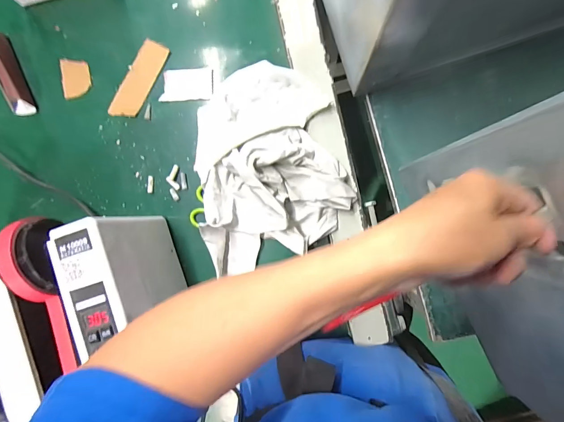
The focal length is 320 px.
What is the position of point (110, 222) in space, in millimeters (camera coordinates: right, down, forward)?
(-219, 15, 414)

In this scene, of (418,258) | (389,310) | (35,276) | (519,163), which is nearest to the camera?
(418,258)

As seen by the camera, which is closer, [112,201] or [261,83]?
[261,83]

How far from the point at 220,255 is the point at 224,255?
0.010 metres

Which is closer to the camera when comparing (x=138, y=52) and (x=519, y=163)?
(x=519, y=163)

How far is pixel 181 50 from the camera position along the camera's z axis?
449 millimetres

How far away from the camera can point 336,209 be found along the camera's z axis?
0.410 metres

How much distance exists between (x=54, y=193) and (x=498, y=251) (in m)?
0.526

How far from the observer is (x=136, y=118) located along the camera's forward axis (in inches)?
17.79

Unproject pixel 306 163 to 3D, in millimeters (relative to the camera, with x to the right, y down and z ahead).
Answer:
(30, -58, 392)

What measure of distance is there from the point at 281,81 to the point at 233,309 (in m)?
0.333

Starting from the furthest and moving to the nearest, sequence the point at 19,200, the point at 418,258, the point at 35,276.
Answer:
the point at 19,200
the point at 35,276
the point at 418,258

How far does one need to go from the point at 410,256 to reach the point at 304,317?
0.064 m

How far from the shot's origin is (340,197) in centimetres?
39.1

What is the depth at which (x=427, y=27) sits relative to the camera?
29.5cm

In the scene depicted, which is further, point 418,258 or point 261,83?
point 261,83

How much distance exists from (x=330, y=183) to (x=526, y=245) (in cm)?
22.2

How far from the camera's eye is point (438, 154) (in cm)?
29.8

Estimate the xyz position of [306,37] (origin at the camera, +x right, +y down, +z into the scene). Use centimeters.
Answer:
(3.2, -22.9, 42.7)

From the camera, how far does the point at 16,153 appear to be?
460mm

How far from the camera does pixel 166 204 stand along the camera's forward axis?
451 millimetres

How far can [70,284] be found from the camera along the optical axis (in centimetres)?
30.5

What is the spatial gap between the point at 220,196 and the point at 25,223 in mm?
194
